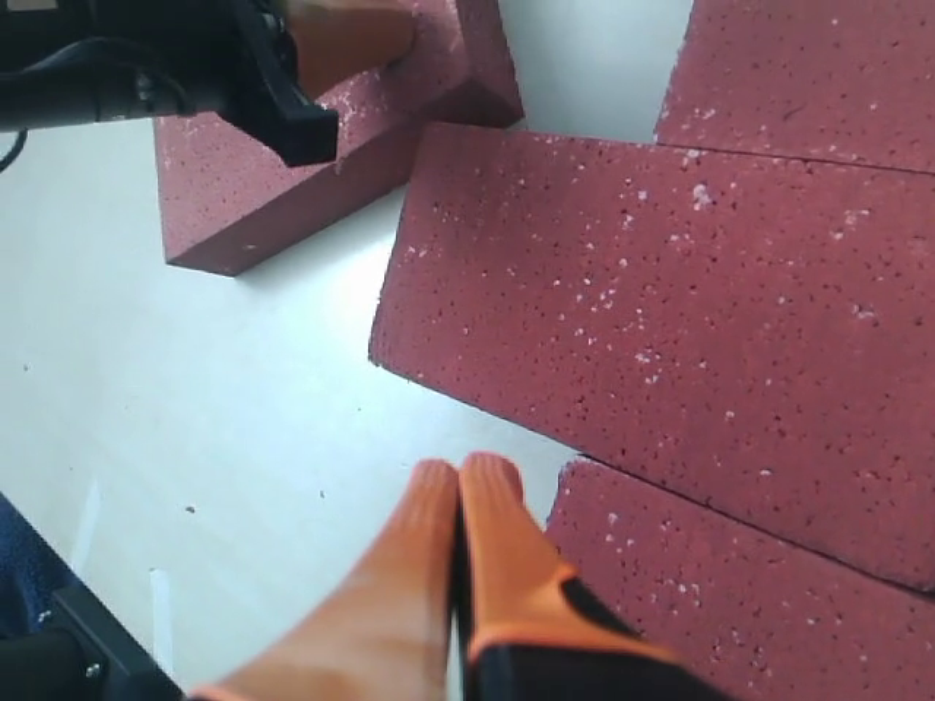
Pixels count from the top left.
**If the jaws kept going straight ahead, would they pass within 35 mm of the speckled brick seen at [709, 320]?
[1] No
[2] Yes**
[1]

**How far forward along the tool axis does the speckled brick seen at [709, 320] sit relative to the gripper's fingertips?
[1] 271 mm
[2] 568 mm
[3] 129 mm**
[3]

